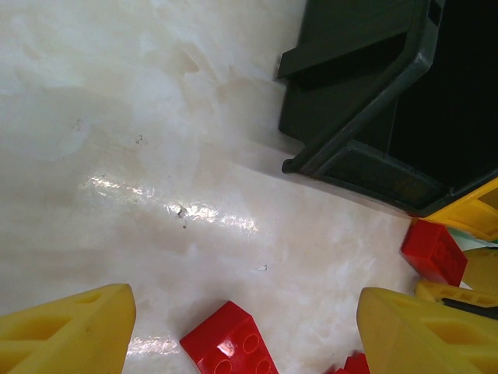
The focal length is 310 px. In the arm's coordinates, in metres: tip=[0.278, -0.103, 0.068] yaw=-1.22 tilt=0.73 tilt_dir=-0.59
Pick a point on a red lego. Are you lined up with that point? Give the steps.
Red lego: at (226, 344)
Going straight down, the gripper lands at: (175, 259)
Gap right in the picture ≈ 0.015 m
Gap up in the picture ≈ -0.037 m
Picture right, in the arm's axes = (cos(yaw), sin(yaw)) = (cos(-1.22), sin(-1.22)) = (0.344, -0.939)
Picture up, in the arm's axes = (-sin(yaw), cos(yaw)) = (0.939, 0.344)
Move = gap right × picture right + gap up × picture up = 0.015 × (0.344, -0.939) + (-0.037) × (0.939, 0.344) = (-0.030, -0.027) m
Goal = tip + move = (0.278, -0.103) + (-0.030, -0.027) = (0.248, -0.130) m
Distance to move = √((-0.030)² + (-0.027)²) = 0.040 m
Lined up (within 0.02 m)? 0.040 ≥ 0.02, so no
